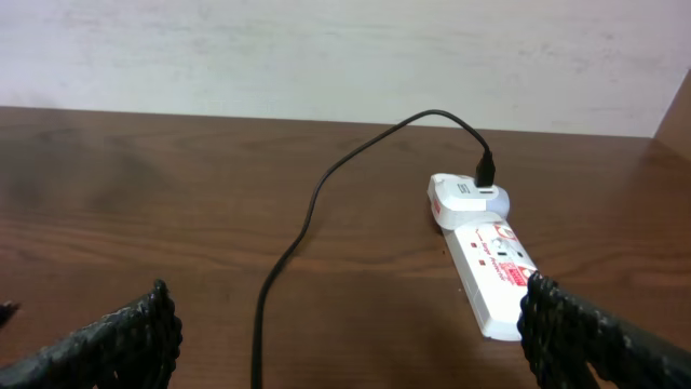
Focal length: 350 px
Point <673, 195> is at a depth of 458 millimetres.
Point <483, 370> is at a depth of 244 millimetres.
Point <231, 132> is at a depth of 554 millimetres.
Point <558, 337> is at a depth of 76 millimetres.
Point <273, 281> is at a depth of 304 millimetres.
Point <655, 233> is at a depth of 386 millimetres.
